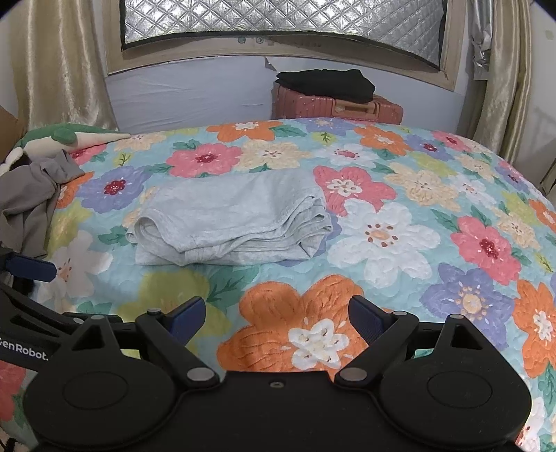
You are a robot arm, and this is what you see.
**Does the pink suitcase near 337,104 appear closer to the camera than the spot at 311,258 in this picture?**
no

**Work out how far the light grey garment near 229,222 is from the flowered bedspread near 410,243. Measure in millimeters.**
That's roughly 248 millimeters.

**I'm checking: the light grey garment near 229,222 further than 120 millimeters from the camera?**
yes

